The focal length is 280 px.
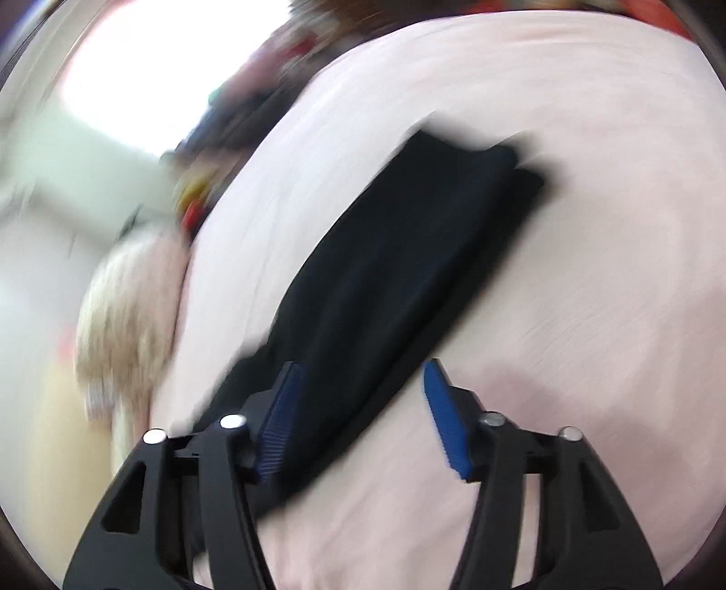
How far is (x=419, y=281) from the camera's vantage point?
0.595ft

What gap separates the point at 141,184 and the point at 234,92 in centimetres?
125.8

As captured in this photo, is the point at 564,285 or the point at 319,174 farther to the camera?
the point at 319,174

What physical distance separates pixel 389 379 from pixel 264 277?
29.1 cm

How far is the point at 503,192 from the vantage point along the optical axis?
0.166 meters

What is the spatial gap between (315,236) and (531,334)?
274 mm

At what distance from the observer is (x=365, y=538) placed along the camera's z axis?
137mm

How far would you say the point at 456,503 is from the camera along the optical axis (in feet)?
0.383

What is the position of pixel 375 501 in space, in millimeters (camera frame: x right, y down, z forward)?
(7, 134, 148)

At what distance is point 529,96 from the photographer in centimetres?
18.5

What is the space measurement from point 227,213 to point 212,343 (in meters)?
0.538

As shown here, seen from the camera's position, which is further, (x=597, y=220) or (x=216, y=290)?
(x=216, y=290)

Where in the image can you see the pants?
(399, 272)

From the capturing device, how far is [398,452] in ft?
0.510

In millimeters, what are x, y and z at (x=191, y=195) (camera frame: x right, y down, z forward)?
(-1177, -688, 1581)

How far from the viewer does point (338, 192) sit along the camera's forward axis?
1.138 feet

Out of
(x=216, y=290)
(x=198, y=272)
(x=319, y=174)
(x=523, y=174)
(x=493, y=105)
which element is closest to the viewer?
(x=523, y=174)

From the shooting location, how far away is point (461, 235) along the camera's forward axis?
0.174 metres
